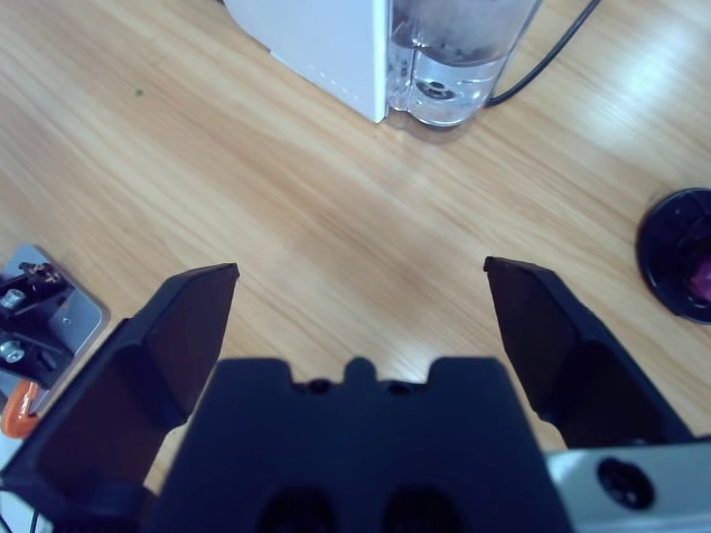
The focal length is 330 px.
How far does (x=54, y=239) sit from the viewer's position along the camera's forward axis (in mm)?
304

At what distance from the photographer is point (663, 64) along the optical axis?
0.286 metres

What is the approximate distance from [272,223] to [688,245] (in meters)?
0.330

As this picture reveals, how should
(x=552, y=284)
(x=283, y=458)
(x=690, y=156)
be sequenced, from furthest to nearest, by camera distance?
(x=690, y=156) > (x=552, y=284) > (x=283, y=458)

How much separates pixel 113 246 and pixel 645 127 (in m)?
0.473

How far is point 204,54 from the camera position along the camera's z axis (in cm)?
32.4

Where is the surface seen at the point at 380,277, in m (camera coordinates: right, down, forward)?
(0.021, 0.009, 0.276)

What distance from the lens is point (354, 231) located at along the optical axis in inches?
11.19

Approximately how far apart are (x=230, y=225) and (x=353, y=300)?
0.126 metres

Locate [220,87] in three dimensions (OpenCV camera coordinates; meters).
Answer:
(-0.125, -0.165, 0.317)

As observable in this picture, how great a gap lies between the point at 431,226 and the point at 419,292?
57mm

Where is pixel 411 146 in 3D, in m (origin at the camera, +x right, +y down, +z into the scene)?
(0.049, -0.104, 0.293)

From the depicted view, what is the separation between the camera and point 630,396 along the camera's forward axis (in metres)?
0.061

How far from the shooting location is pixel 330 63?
26.3 centimetres

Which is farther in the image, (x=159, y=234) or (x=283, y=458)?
(x=159, y=234)

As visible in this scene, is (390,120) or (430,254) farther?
(390,120)

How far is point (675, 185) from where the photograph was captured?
268 mm

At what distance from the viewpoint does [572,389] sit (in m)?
0.077

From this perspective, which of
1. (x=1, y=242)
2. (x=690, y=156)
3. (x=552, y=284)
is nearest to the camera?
(x=552, y=284)

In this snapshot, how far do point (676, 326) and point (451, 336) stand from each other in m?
0.177

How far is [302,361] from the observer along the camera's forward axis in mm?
269

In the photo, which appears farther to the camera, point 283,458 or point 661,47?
point 661,47

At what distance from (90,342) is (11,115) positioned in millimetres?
254
